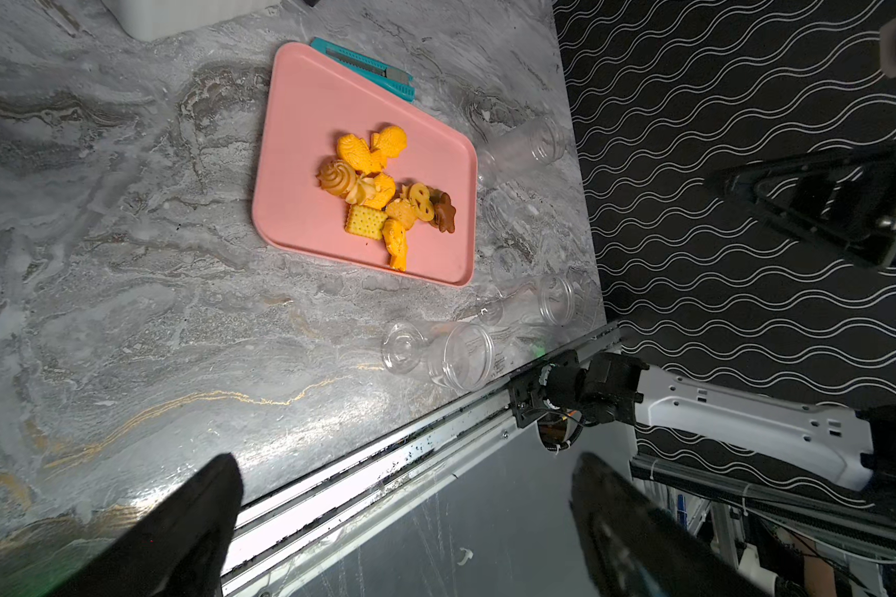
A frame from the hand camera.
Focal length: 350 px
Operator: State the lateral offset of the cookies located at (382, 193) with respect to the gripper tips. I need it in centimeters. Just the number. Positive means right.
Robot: -3.1
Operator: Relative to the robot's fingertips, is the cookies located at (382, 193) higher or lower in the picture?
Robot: higher
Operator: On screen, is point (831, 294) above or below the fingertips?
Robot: above
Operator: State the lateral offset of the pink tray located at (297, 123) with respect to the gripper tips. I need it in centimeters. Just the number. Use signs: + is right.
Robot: -12.1
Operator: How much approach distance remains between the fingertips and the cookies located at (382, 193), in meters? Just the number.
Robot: 0.349
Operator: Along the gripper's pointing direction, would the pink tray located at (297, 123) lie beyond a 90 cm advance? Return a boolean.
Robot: false
